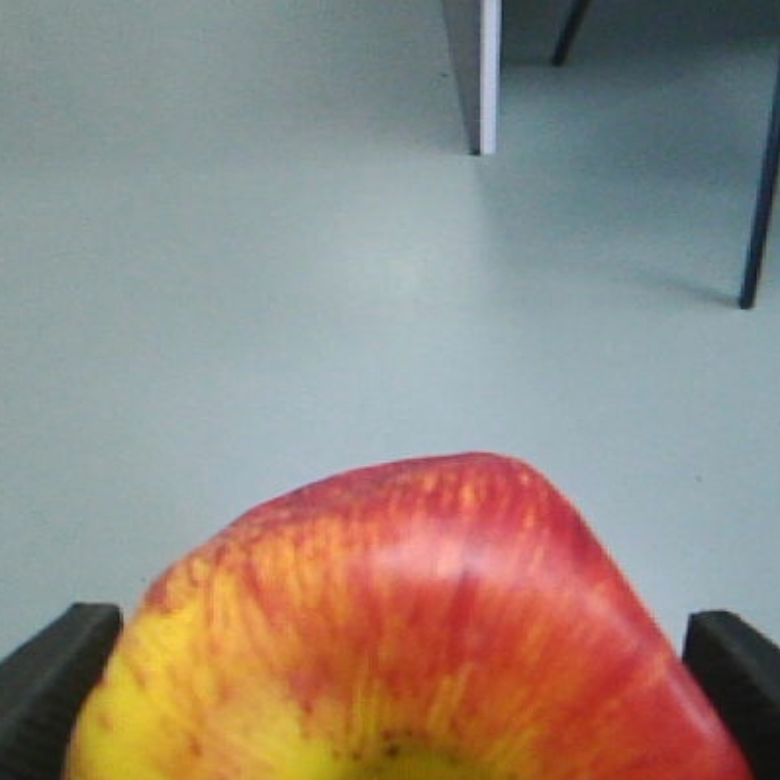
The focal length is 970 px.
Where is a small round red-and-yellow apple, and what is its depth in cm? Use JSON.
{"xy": [412, 681], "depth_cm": 9.9}
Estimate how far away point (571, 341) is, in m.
1.305
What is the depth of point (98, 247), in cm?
141.9
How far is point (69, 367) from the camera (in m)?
1.340
